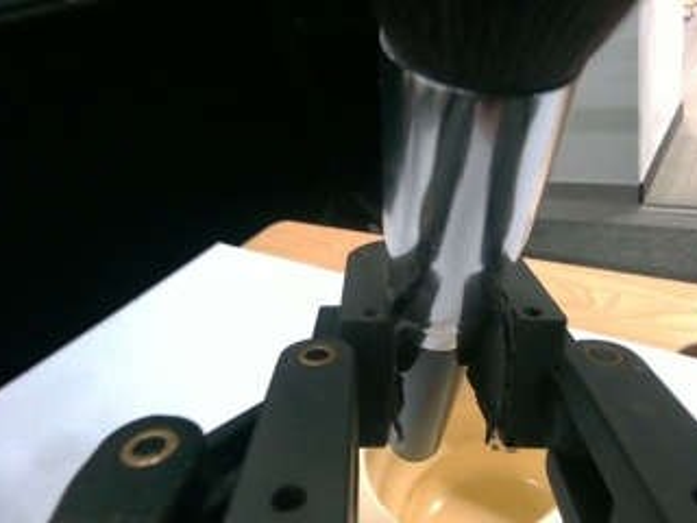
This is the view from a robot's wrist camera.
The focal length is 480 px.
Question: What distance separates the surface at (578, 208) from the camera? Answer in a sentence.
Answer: It's about 1604 millimetres away.

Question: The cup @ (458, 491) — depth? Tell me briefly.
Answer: 256 millimetres.

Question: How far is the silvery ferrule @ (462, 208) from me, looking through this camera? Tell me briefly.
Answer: Somewhere near 63 millimetres.

